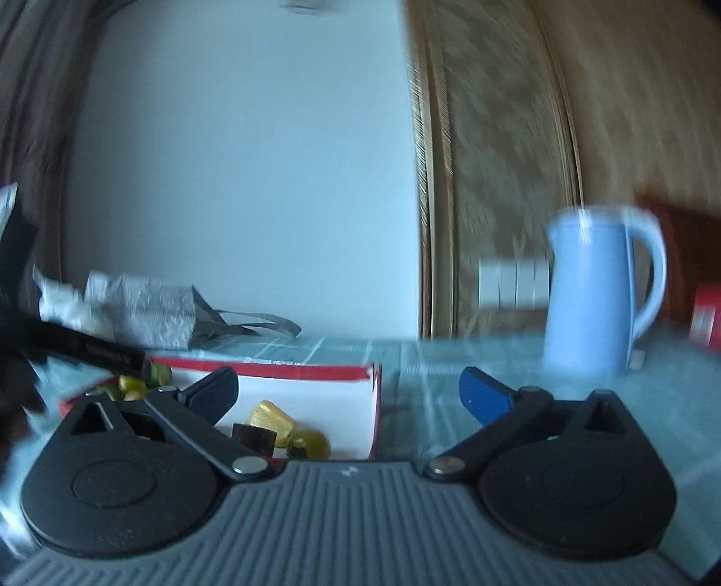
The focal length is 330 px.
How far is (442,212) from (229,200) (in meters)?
0.543

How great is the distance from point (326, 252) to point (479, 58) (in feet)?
2.091

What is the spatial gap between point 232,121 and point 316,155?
27.7 centimetres

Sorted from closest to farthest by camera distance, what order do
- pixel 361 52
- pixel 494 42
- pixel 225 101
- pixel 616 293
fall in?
pixel 616 293 < pixel 494 42 < pixel 361 52 < pixel 225 101

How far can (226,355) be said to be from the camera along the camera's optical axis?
527mm

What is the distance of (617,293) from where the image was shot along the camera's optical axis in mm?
363

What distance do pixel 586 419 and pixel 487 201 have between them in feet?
2.286

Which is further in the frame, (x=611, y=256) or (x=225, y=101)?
(x=225, y=101)

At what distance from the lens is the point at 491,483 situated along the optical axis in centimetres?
4.9

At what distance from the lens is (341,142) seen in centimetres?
78.5

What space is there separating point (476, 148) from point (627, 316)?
48.4 centimetres

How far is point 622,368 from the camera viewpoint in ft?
1.193

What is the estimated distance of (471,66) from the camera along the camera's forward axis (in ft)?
2.133

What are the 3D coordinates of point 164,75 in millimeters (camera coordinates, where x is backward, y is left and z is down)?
(-835, 614, -708)

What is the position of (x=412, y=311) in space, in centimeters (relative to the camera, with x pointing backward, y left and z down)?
(-79.8, -15.3, 5.8)

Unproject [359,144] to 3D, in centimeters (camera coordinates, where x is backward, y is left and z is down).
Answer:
(-77.9, -2.8, -35.2)

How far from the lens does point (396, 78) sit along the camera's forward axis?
0.745m

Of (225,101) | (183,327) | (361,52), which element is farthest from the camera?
(225,101)

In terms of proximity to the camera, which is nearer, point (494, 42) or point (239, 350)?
point (239, 350)

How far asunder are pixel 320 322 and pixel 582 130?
2.885ft

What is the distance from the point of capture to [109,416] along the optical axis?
6.3 cm

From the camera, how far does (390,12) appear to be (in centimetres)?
72.5

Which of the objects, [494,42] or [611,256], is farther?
[494,42]
